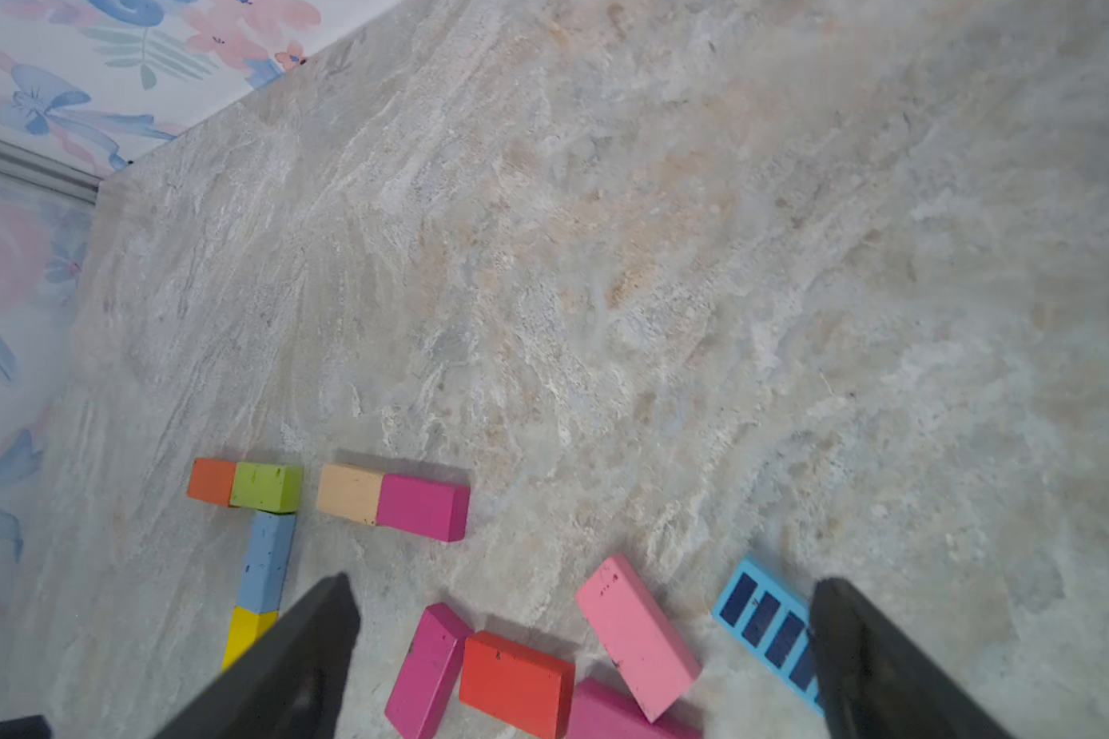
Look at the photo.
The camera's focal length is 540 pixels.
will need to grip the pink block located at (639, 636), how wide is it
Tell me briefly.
Probably around 33 mm.
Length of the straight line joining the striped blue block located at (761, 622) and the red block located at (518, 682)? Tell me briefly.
Roughly 130 mm in a straight line.
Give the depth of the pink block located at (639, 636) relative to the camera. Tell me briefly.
About 254 mm.
